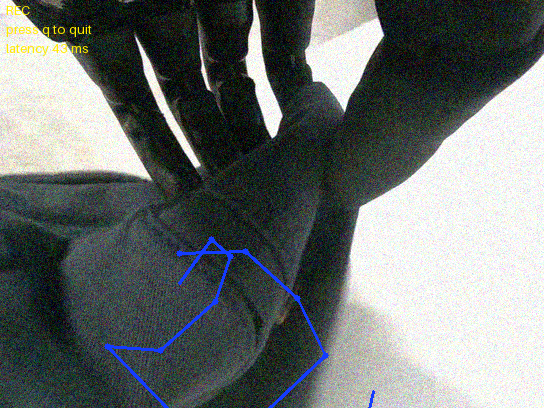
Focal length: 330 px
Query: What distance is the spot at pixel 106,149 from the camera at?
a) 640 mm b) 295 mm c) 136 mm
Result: a
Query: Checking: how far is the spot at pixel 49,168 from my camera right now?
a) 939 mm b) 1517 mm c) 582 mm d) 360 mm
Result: c
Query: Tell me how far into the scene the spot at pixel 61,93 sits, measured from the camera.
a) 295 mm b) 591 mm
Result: b
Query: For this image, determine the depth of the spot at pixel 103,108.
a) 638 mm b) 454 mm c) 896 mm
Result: a
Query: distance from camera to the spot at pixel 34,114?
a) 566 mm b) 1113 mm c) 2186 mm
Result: a
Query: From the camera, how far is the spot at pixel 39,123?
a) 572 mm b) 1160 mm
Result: a
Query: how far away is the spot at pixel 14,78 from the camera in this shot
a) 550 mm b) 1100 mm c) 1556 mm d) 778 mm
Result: a
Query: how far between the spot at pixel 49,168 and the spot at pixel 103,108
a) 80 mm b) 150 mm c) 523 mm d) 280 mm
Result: b
